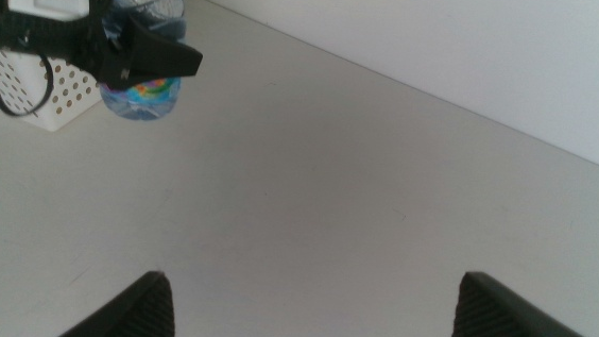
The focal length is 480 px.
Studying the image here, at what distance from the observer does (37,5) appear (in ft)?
0.946

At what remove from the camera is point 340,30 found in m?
0.671

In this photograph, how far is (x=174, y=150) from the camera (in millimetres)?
560

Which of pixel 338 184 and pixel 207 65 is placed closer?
pixel 338 184

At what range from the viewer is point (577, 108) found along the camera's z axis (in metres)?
0.543

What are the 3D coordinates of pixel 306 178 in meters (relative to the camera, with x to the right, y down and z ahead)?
(0.008, 0.011, 0.534)

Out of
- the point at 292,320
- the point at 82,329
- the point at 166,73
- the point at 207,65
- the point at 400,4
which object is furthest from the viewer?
the point at 207,65

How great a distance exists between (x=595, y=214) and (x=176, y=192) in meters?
0.439

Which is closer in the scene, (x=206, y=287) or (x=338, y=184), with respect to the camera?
(x=206, y=287)

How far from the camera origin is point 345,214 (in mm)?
496

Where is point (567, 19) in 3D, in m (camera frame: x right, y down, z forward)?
(0.270, -0.150, 0.498)

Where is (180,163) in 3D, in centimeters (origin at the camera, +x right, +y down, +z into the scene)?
(-13.6, -0.6, 54.3)

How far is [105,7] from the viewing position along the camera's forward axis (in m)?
0.296

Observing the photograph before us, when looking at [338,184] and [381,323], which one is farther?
[338,184]

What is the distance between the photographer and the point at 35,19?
29.1cm

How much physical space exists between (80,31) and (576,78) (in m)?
0.487

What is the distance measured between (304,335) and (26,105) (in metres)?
0.416

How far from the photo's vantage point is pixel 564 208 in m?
0.515

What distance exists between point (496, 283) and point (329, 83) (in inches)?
23.31

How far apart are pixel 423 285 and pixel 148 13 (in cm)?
31.9

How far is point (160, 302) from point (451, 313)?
36.2cm

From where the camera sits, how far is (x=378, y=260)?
0.453 meters

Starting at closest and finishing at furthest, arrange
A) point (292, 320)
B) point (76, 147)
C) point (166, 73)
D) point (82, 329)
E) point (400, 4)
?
point (82, 329)
point (166, 73)
point (292, 320)
point (76, 147)
point (400, 4)
